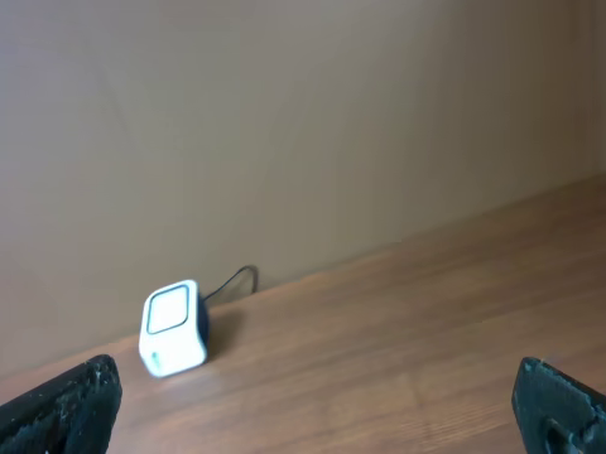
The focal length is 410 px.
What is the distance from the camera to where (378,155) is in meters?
0.667

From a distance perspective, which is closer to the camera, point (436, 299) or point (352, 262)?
point (436, 299)

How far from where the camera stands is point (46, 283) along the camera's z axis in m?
0.724

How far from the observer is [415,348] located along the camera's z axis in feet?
1.640

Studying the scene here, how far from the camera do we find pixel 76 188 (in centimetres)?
65.9

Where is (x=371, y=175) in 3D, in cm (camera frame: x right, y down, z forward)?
(11.6, -8.5, 68.1)

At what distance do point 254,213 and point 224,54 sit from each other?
251 mm

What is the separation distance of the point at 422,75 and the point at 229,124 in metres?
0.306

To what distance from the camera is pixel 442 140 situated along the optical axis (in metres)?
0.664

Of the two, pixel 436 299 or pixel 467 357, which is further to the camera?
pixel 436 299

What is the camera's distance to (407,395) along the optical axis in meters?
0.443

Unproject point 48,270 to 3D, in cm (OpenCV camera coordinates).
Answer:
(-43.6, 7.5, 71.4)

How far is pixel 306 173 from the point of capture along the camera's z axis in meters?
0.673

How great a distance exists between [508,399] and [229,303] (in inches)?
19.23

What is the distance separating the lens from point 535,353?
1.421 ft

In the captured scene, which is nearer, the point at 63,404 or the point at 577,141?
the point at 63,404

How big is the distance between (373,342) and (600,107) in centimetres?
54.7
